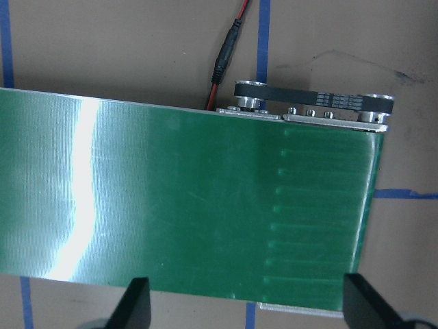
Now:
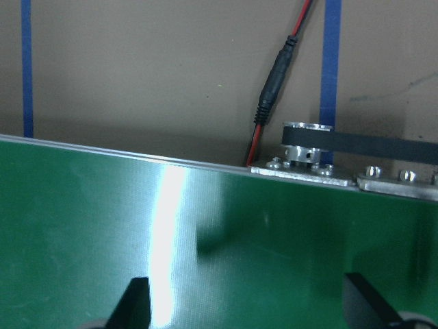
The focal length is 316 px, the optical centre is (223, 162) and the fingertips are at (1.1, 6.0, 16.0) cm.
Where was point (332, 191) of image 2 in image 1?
[269, 122]
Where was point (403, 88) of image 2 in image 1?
[309, 60]
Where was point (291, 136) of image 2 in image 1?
[240, 89]
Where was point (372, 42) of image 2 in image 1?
[290, 28]
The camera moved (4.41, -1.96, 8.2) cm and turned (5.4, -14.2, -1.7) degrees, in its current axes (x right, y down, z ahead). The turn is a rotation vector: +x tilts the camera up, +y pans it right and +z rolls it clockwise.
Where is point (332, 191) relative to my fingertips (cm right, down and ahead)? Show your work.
Match in image 1: (269, 122)
Lens distortion: small
Without the rotation = (269, 122) rotated by (-5.4, 14.2, 1.7) degrees = (354, 153)
Shift in y = 153 - 191 = -38 px
Pixels from centre = 153 - 162 = -9 px
Depth = (focal length * move down - pixels from centre * move ahead) / shift = (316 * (-1.96) - (-9) * 8.2) / (-38) = (-619.36 - (-73.8)) / (-38) = -545.56 / (-38) = 14.4 cm
Right of the camera = (x - centre x) * depth / focal length = (332 - 223) * 14.4 / 316 = 5.0 cm
Down from the camera = (y - centre y) * depth / focal length = (191 - 162) * 14.4 / 316 = 1.3 cm
From the fingertips = (right, down, depth) - fingertips = (5.0, 1.3, 14.4) - (1.1, 6.0, 16.0) = (3.9, -4.7, -1.6) cm
Between the fingers? no
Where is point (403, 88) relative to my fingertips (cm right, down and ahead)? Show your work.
Match in image 1: (309, 60)
Lens distortion: small
Without the rotation = (309, 60) rotated by (-5.4, 14.2, 1.7) degrees = (400, 87)
Shift in x = 400 - 403 = -3 px, too small to triangulate
Estimated depth: about 19.4 cm
Right of the camera = (x - centre x) * depth / focal length = (403 - 223) * 19.4 / 316 = 11.1 cm
Down from the camera = (y - centre y) * depth / focal length = (88 - 162) * 19.4 / 316 = -4.5 cm
From the fingertips = (right, down, depth) - fingertips = (11.1, -4.5, 19.4) - (1.1, 6.0, 16.0) = (10.0, -10.5, 3.4) cm
Between the fingers? no
